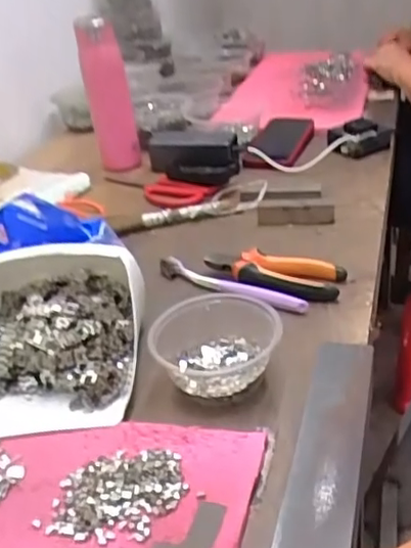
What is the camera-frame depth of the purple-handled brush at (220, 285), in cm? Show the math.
Opposite edges: (160, 264), (306, 312)
Physical size across the view ≈ 16.1 cm
Apparent size = sqrt((306 - 160)^2 + (312 - 264)^2) = 154 px
Focal length ≈ 620 px
Depth = focal length * physical size / apparent size = 620 * 16.1 / 154 = 64.8 cm
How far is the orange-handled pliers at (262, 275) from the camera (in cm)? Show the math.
Opposite edges: (203, 260), (338, 297)
Physical size across the view ≈ 14.7 cm
Apparent size = sqrt((338 - 203)^2 + (297 - 260)^2) = 140 px
Depth = focal length * physical size / apparent size = 620 * 14.7 / 140 = 65.1 cm
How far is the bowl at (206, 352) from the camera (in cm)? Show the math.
Opposite edges: (146, 338), (280, 338)
Physical size across the view ≈ 11.4 cm
Apparent size = 280 - 146 = 134 px
Depth = focal length * physical size / apparent size = 620 * 11.4 / 134 = 52.7 cm
